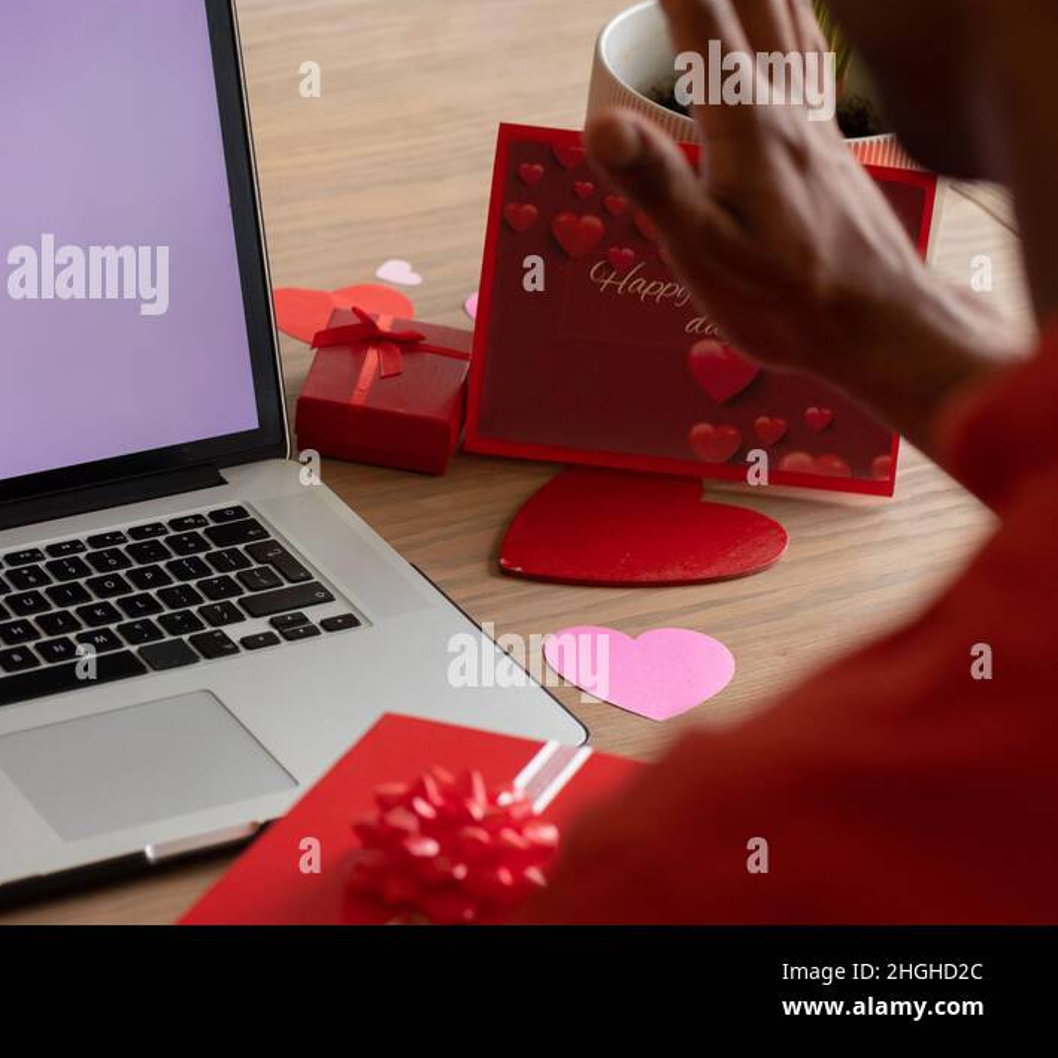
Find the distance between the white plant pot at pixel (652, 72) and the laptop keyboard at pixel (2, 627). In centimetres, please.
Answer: 41.3 centimetres
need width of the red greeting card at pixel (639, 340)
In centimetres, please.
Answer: 19.5 centimetres
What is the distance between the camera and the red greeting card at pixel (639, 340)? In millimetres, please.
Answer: 1465 millimetres
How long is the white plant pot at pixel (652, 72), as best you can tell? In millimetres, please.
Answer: 153 millimetres
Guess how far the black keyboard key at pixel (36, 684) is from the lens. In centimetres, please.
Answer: 131.0 centimetres
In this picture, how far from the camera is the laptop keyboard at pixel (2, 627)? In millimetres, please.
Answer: 1337 millimetres
